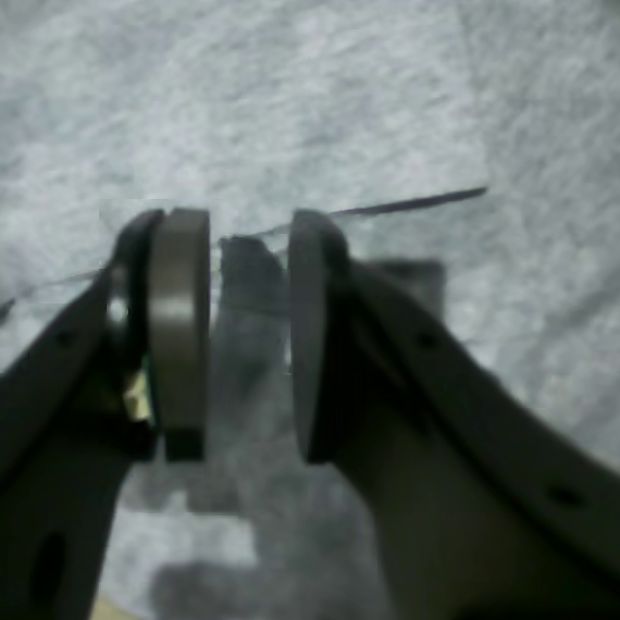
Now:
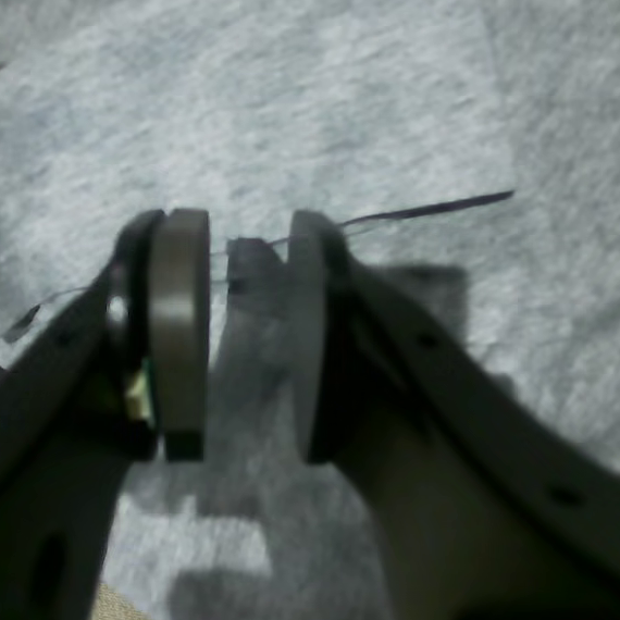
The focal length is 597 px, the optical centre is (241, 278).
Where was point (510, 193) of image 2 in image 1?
[484, 189]
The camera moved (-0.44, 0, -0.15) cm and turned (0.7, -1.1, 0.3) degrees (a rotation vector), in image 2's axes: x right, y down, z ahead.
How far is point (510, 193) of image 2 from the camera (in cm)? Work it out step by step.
Match in image 1: (484, 189)
Lens distortion: small
Corrected for the turn = (484, 189) rotated by (-0.7, 1.1, -0.3) degrees = (497, 194)
Shift in x = 497 - 510 = -13 px
Pixels from centre = 497 - 241 = 256 px
Depth = (focal length * move right - pixels from centre * move ahead) / shift = (597 * (-0.44) - 256 * (-0.15)) / (-13) = (-262.68 - (-38.4)) / (-13) = -224.28 / (-13) = 17.3 cm
